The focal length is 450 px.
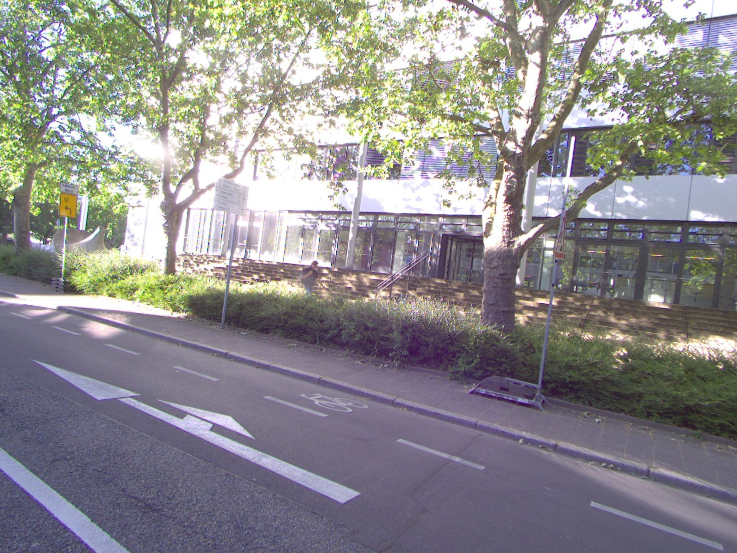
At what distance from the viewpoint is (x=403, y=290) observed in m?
17.5

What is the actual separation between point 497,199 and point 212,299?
768cm

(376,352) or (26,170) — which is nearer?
(376,352)

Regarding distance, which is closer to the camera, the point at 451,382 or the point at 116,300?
the point at 451,382

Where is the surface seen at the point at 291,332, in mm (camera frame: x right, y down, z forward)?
(-1800, 1251, 10516)

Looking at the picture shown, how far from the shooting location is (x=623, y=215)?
1859 centimetres

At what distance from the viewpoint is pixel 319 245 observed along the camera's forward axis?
3035 centimetres

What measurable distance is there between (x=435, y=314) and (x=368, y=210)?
1646cm

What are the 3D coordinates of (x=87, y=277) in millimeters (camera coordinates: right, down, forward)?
(-9114, 28, 14568)

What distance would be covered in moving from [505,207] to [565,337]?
2671 millimetres

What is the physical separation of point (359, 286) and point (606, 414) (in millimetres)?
12087

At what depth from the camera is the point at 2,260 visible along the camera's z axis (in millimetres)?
18241

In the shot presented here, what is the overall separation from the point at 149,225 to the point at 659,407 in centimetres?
2904

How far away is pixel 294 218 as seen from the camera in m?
28.0

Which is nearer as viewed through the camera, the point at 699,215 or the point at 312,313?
the point at 312,313

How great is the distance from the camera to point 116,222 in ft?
184

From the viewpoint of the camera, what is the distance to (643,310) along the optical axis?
559 inches

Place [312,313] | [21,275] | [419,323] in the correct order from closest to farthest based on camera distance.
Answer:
[419,323] → [312,313] → [21,275]

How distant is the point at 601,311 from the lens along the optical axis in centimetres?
1419

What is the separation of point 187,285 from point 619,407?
11.5 metres

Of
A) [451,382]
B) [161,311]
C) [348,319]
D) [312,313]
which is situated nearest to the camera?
[451,382]

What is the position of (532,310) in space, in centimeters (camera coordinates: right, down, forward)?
(533, 107, 1488)

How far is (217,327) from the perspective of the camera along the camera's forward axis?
11369mm
